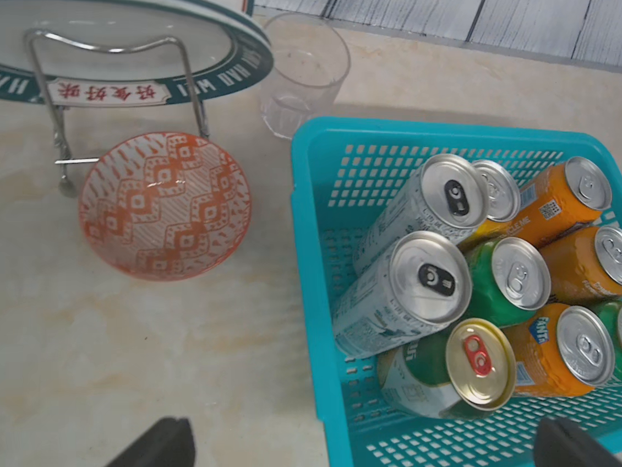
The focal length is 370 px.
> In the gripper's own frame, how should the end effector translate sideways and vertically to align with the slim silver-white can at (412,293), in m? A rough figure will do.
Right by 0.03m, down by 0.04m
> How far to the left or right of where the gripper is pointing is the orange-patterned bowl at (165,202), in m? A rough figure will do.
Left by 0.16m
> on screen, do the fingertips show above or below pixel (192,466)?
Above
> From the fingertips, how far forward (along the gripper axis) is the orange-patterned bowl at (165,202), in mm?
227mm
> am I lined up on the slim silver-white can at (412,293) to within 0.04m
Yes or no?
No
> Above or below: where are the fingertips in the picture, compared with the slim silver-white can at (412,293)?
Below
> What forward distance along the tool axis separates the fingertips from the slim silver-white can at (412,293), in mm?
109mm
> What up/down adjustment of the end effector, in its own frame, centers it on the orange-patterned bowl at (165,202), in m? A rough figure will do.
Down by 0.04m
